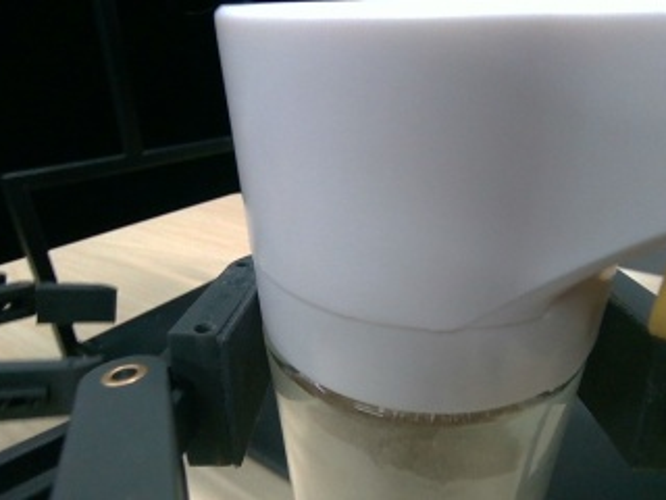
The image puts the spot at pixel (336,415) at a depth of 66 mm.
Seen from the camera, the spot at pixel (219,328) lies at a depth of 72 mm.
As the crow flies, the spot at pixel (336,415) to the spot at pixel (219,344) is 20 mm.
From where the picture was taken, the spot at pixel (180,359) is about 72 mm away.
The real-world distance between the spot at pixel (107,423) and the spot at pixel (221,336) is approximately 18 mm.
From the viewpoint of this photo, the spot at pixel (227,338) is 71 mm away.
